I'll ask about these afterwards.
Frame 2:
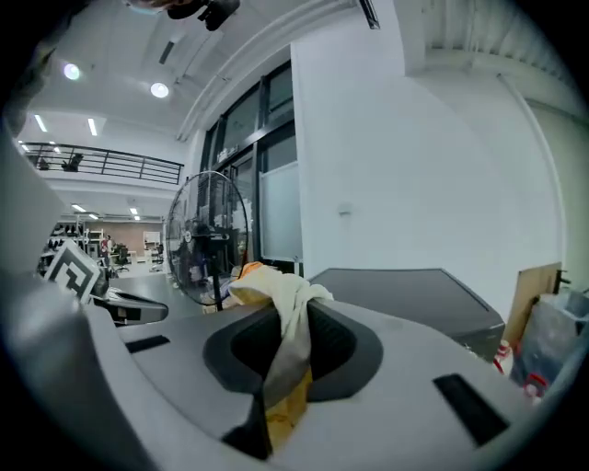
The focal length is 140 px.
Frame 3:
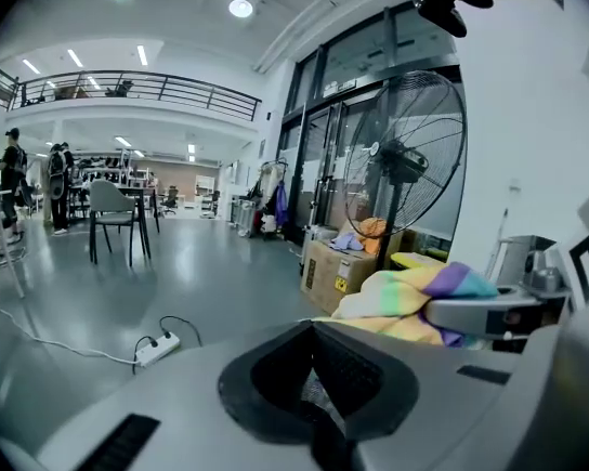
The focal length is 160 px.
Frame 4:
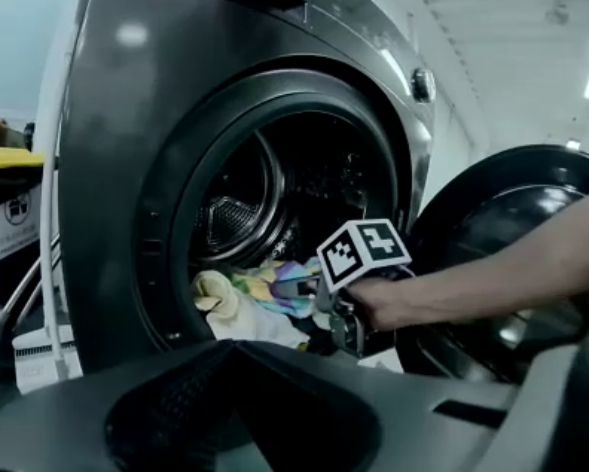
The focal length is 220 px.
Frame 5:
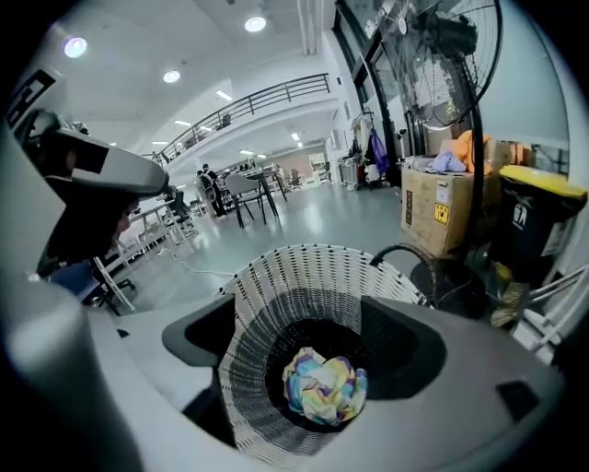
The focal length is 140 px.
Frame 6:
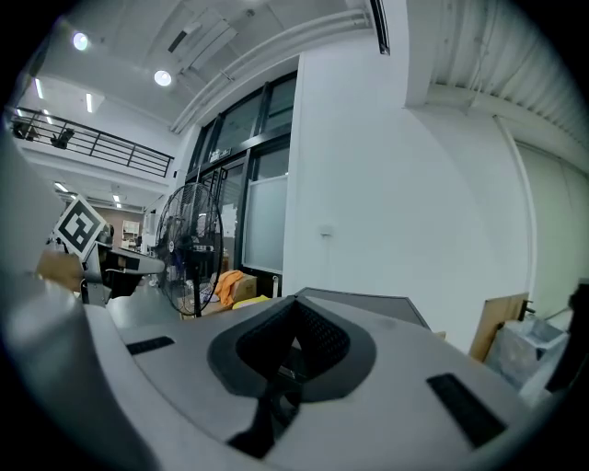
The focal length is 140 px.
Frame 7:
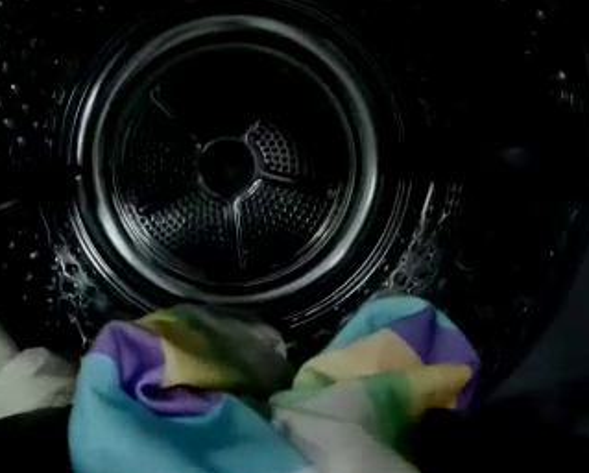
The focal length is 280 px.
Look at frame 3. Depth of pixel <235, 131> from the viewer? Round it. around 406 centimetres
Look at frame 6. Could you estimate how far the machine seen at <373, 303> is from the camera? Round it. around 57 centimetres
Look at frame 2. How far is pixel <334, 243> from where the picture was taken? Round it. around 103 centimetres
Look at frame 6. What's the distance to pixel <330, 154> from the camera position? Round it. around 111 centimetres
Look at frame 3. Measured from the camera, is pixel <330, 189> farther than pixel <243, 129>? no
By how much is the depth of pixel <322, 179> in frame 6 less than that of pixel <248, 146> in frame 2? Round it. 95 centimetres
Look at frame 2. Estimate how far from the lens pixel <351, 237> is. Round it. around 96 centimetres
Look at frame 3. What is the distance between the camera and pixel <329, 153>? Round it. around 234 centimetres
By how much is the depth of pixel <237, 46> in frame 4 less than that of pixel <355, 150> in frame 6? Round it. 86 centimetres
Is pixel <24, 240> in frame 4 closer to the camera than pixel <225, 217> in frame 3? yes
